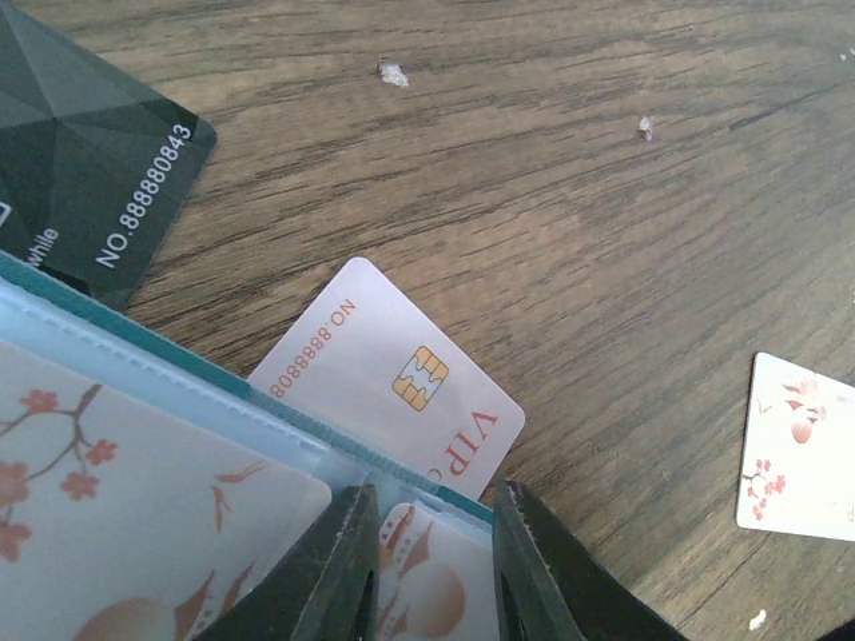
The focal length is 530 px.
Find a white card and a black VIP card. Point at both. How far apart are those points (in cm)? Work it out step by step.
White card: at (364, 361), depth ~ 10.3 cm
Black VIP card: at (102, 156), depth ~ 8.4 cm
Gap across the image ~ 5.3 cm
Depth gap = 10.3 - 8.4 = 1.9 cm
Total distance = sqrt(gap across the image**2 + depth gap**2) = sqrt(5.3**2 + 1.9**2) = 5.6 cm
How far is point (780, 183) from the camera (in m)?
0.174
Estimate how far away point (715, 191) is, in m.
0.158
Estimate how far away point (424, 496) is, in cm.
10.4
